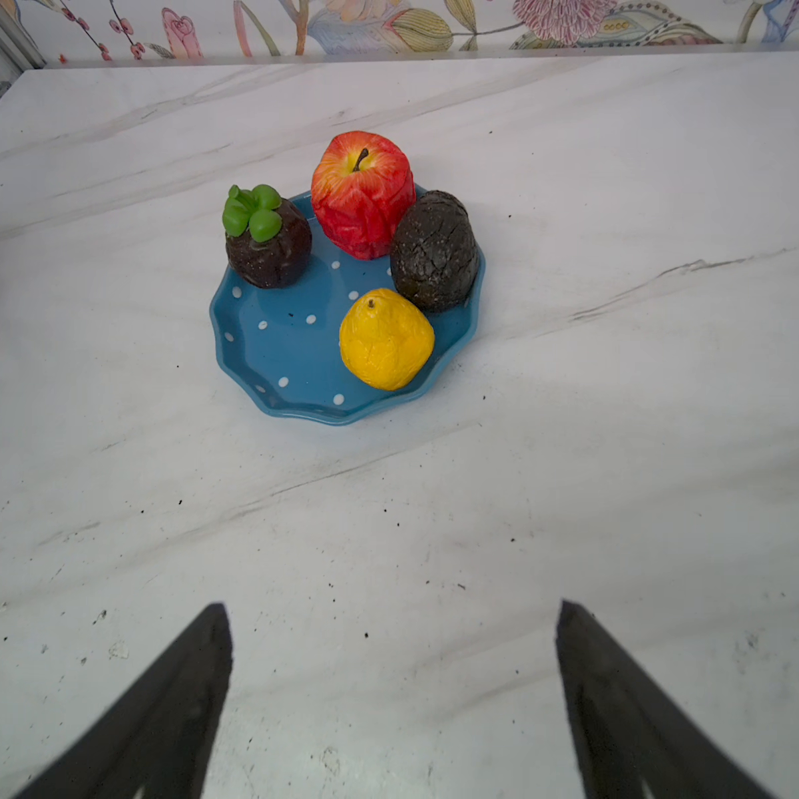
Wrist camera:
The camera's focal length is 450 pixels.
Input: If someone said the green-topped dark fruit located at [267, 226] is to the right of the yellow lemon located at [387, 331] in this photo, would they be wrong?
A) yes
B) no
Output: A
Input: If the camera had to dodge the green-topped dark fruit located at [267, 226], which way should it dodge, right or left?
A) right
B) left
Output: A
